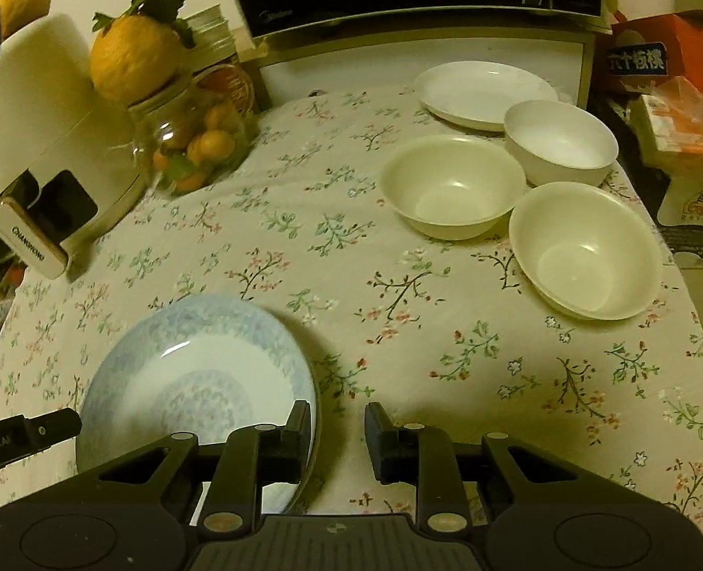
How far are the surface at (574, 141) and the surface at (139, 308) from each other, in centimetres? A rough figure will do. 46 centimetres
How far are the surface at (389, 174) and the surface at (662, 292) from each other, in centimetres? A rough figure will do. 25 centimetres
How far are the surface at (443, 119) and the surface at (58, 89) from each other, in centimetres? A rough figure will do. 44 centimetres
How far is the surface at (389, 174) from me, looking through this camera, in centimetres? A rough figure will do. 31 centimetres
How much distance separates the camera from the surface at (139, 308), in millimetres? 320 millimetres
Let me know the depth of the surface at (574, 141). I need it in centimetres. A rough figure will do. 32 centimetres
